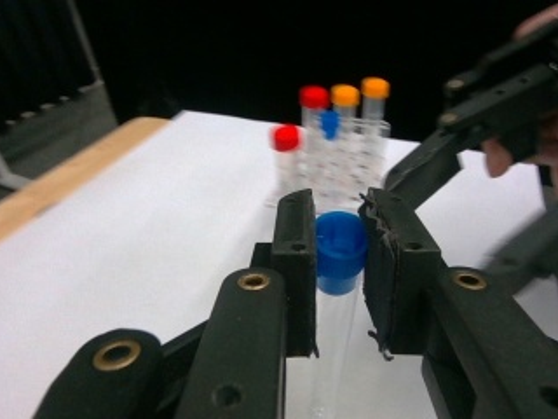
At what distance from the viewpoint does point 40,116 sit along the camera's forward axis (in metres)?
2.182

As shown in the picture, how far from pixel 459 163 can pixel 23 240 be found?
1.324 ft

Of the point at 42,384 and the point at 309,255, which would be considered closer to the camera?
the point at 309,255

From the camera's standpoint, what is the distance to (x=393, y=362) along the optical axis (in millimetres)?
257

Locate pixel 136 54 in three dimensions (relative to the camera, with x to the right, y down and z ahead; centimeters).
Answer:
(-49.0, -53.5, 134.2)

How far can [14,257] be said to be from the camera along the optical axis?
1.215ft

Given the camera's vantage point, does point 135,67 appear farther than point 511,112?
Yes

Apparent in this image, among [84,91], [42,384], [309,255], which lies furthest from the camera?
[84,91]

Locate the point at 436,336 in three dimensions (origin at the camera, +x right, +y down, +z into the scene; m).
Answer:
(0.030, 0.024, 0.070)

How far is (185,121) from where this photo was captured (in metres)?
0.584

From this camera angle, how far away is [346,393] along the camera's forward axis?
0.797ft

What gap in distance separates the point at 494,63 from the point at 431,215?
0.221 metres

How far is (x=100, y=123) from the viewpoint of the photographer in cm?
206.4

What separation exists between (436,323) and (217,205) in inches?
14.06

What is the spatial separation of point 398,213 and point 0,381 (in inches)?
12.17

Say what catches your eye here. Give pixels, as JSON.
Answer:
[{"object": "blue-capped tube", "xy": [340, 250]}]

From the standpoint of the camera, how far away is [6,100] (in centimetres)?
201.1

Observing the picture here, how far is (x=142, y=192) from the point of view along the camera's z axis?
0.441m
